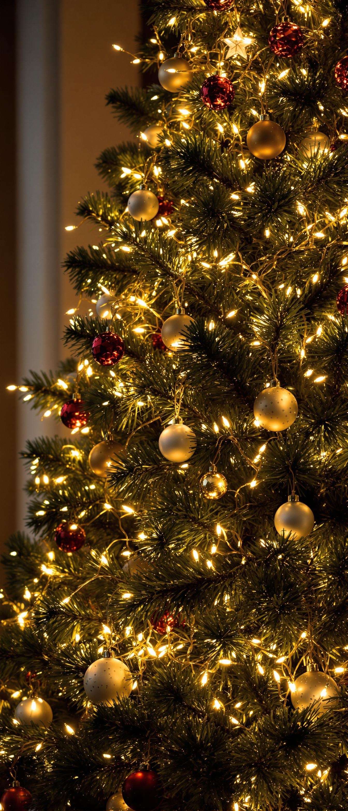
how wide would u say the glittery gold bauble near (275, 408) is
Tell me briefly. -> The glittery gold bauble near (275, 408): about 0.2 feet.
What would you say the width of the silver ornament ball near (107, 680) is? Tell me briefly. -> Somewhere near 0.2 feet.
